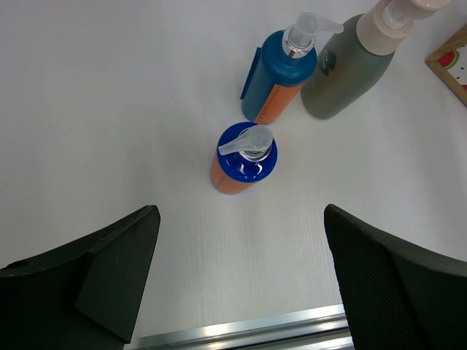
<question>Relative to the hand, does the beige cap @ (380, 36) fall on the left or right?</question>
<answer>Right</answer>
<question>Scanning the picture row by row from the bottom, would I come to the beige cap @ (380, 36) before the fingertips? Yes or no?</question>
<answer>No</answer>
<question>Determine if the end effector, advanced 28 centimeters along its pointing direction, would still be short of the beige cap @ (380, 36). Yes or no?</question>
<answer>No</answer>
